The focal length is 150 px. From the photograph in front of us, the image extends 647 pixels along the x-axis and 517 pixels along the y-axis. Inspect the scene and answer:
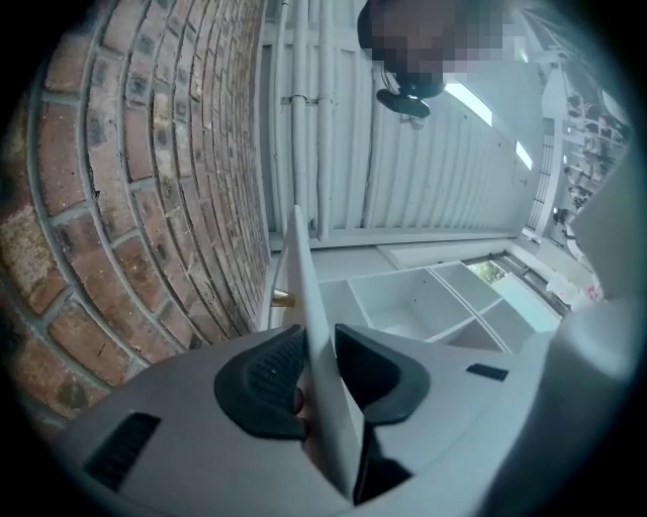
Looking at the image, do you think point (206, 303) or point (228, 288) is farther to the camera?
point (228, 288)

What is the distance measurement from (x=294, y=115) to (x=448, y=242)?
220.8 cm

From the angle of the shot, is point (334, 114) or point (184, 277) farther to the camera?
point (334, 114)

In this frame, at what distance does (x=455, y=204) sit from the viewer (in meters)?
1.656

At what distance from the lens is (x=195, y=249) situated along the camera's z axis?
0.275 m

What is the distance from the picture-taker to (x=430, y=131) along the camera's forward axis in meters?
1.130

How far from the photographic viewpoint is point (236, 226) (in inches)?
20.52

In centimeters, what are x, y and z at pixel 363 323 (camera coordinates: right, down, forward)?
(12.3, 20.6, 42.6)

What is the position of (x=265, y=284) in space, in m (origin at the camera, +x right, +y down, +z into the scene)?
(-0.370, 0.190, 0.951)

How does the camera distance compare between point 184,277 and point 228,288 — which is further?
point 228,288

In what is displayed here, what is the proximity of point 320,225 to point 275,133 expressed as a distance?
2.130 ft

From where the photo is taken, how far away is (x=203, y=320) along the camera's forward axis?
0.898 ft

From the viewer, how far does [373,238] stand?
1.469m

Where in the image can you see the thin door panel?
[306,284]

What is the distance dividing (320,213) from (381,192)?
2.643ft

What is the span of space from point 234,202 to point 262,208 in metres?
0.530

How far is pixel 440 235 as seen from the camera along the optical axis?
1648 mm

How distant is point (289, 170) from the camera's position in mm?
1095
